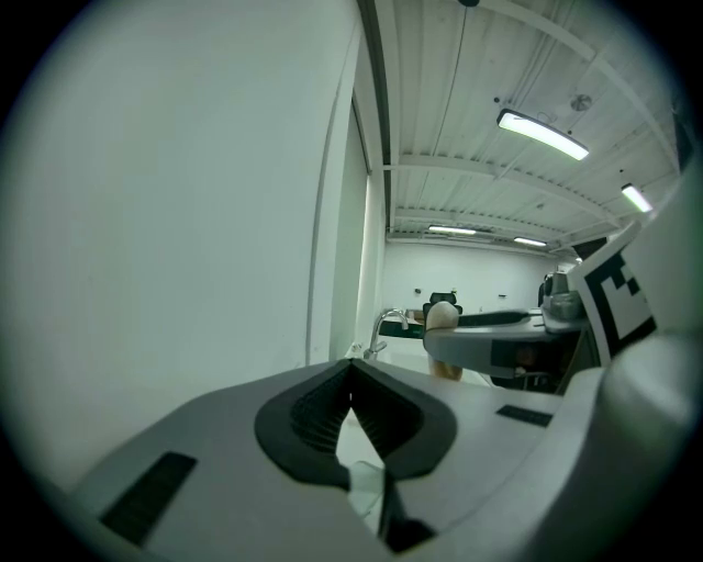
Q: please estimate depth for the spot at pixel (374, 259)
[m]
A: 1.8
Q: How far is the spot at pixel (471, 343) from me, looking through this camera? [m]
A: 0.1
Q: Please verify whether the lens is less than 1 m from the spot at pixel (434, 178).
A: No
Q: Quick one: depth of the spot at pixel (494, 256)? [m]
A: 3.8
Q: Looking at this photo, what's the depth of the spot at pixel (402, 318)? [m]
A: 0.6
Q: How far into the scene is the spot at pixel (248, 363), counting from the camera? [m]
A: 0.1
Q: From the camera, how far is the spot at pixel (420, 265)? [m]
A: 4.2
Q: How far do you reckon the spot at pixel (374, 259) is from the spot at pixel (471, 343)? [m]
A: 1.7
